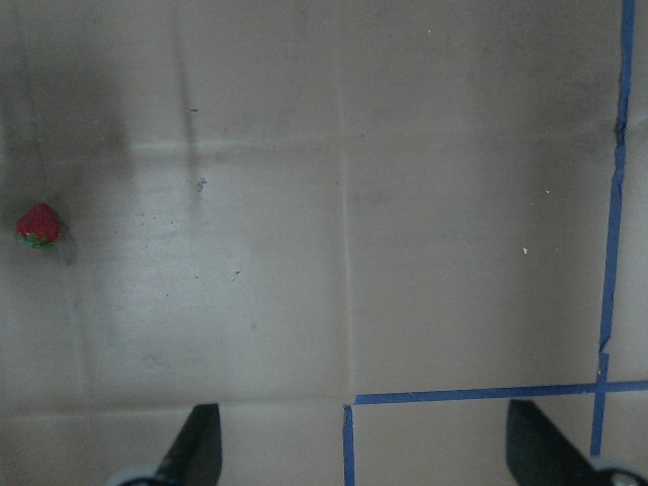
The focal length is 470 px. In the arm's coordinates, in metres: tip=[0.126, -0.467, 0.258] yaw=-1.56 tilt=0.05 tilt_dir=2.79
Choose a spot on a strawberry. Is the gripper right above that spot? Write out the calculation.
Strawberry: pixel (36, 228)
Spot straight below the gripper: (346, 267)
Offset right in the image ≈ -0.261 m
Offset up in the image ≈ 0.041 m
Image right, in the arm's axes = (cos(yaw), sin(yaw)) = (cos(-1.56), sin(-1.56)) = (0.011, -1.000)
Image up, in the arm's axes = (-sin(yaw), cos(yaw)) = (1.000, 0.011)
Move = offset right × image right + offset up × image up = -0.261 × (0.011, -1.000) + 0.041 × (1.000, 0.011) = (0.038, 0.261) m
Target = tip + move = (0.126, -0.467) + (0.038, 0.261) = (0.164, -0.206) m
Distance to move = √(0.038² + 0.261²) = 0.264 m
Lined up (within 0.02 m)? 0.264 ≥ 0.02, so no
